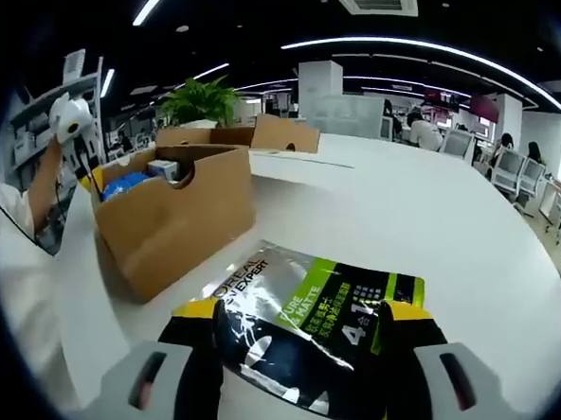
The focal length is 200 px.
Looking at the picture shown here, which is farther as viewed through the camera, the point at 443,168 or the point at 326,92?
the point at 326,92

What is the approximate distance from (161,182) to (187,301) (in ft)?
0.315

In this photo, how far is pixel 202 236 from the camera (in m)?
0.175

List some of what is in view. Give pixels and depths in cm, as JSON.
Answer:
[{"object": "white table", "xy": [431, 218], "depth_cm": 22.7}]

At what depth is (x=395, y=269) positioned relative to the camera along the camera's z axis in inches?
6.12

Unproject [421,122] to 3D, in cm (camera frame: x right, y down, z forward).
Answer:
(180.9, -116.6, 194.8)

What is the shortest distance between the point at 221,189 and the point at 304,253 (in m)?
0.096

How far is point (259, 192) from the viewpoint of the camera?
1.058 feet

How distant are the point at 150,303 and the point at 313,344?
0.137 meters

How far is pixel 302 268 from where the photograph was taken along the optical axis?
0.160 m

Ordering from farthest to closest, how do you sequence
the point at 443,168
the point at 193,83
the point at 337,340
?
the point at 193,83 > the point at 443,168 > the point at 337,340

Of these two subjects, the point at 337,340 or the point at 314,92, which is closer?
the point at 337,340

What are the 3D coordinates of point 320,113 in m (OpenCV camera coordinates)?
(0.238, -0.591, 1.108)

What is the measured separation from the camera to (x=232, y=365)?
0.092 meters

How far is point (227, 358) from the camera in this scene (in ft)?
0.316

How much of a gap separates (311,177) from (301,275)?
0.843 feet

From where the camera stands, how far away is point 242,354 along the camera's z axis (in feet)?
0.326

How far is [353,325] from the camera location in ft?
0.352
